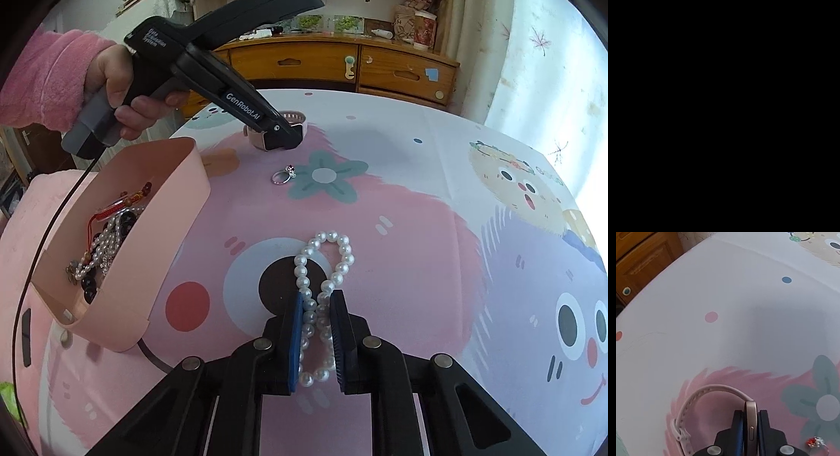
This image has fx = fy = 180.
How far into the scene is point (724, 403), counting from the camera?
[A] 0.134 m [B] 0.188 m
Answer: [A]
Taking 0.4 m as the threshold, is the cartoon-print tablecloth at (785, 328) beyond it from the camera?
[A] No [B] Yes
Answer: [A]
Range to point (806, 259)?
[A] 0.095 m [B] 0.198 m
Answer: [B]
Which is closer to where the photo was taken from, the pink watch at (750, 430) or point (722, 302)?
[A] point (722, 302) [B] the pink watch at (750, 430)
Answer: [B]
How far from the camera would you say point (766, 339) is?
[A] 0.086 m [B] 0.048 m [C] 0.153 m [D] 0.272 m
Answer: [C]
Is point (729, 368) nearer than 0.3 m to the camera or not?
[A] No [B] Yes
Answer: [B]
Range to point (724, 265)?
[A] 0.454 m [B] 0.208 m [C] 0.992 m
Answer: [B]
